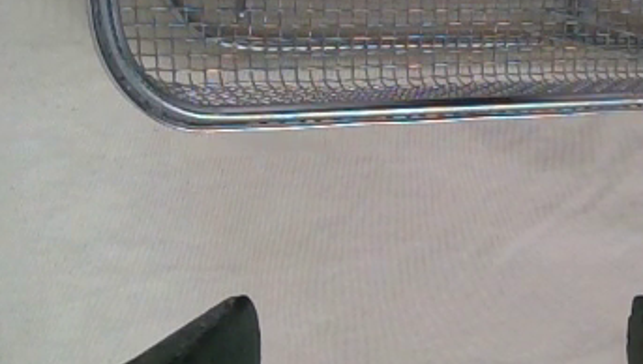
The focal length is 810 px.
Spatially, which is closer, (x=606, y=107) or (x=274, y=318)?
(x=606, y=107)

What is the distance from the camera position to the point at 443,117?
22.4cm

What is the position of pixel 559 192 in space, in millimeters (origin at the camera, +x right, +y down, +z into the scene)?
(97, 4, 318)

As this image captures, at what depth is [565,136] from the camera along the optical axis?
31.4 centimetres

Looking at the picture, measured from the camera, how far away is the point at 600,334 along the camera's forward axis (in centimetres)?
33.5

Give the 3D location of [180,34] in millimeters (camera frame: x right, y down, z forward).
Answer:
(-43, -46, 268)

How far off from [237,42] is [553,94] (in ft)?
0.343

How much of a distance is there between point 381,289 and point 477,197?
0.051 m

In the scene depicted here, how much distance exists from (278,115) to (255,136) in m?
0.070

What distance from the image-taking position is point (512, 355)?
1.063 ft

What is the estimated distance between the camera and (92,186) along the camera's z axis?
0.268m

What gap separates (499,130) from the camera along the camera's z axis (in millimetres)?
306

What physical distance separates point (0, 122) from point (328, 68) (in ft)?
0.337

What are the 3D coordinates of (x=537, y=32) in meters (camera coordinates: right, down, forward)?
(0.083, -0.057, 0.303)

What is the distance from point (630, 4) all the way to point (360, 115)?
15.9cm

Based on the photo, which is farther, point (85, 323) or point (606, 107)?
point (85, 323)

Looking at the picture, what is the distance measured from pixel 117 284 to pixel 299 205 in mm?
65

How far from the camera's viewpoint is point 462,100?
225mm

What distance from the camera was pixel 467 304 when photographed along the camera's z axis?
0.314m

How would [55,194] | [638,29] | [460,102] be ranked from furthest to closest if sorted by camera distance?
[638,29] > [55,194] > [460,102]

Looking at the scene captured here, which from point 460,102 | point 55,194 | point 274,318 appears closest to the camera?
point 460,102

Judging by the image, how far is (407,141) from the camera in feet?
0.971
